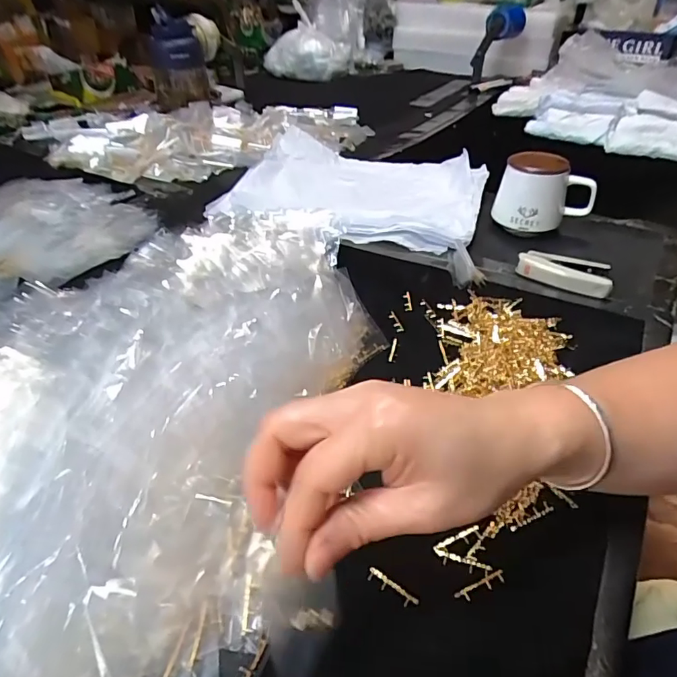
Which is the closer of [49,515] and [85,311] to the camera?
[49,515]

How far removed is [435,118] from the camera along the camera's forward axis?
106.4 centimetres

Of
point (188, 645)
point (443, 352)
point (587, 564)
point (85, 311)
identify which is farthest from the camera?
point (443, 352)

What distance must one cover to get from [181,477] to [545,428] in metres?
0.217

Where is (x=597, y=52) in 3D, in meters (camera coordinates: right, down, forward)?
(0.614, -0.679, 1.128)

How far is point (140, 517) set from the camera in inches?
11.04

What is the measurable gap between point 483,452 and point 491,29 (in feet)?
4.362

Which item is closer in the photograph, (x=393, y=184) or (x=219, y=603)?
(x=219, y=603)

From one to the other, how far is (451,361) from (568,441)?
0.214 m

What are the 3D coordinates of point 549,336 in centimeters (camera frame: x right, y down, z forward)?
(20.1, -0.2, 45.3)

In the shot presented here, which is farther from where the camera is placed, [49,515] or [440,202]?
[440,202]

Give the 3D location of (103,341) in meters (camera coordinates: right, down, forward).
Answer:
(-0.173, 0.002, 0.350)

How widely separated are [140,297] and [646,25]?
1.412 meters

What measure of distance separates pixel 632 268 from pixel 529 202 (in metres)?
0.143

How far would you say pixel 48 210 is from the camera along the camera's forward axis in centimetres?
63.9

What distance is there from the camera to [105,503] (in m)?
0.275

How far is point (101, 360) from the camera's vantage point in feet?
1.091

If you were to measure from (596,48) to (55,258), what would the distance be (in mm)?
1261

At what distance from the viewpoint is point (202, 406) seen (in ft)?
1.068

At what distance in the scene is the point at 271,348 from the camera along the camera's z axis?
37.5 cm

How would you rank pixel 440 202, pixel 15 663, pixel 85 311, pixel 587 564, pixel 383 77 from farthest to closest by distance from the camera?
pixel 383 77
pixel 440 202
pixel 85 311
pixel 587 564
pixel 15 663

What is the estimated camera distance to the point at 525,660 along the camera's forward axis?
0.256 meters

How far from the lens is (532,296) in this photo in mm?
521
